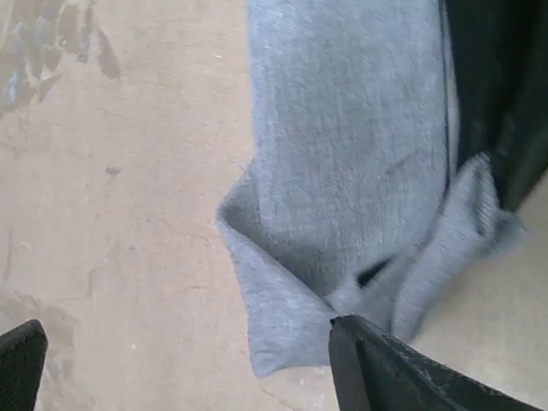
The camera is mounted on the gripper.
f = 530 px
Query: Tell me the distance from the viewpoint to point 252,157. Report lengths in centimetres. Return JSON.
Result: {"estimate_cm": 26.1}
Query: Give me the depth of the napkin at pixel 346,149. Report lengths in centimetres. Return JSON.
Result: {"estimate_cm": 22.8}
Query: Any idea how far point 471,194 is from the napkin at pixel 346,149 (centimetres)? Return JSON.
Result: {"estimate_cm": 8.1}
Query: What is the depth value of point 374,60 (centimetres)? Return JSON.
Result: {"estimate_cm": 22.1}
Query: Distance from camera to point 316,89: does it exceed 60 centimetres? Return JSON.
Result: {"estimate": false}
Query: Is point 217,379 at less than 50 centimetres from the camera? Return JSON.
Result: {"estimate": true}
